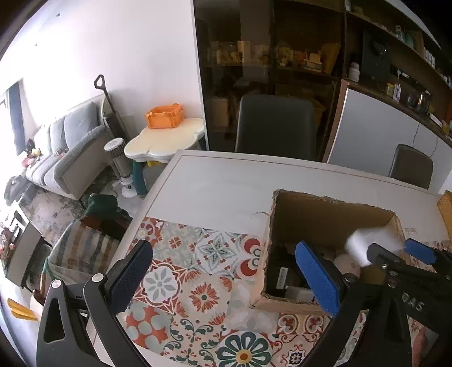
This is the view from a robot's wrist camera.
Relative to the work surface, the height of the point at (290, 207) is 5 inches.
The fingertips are 8 inches off the work surface.
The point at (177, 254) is 0 inches above the work surface.
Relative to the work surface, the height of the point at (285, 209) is 5 inches.
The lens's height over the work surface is 13 inches.
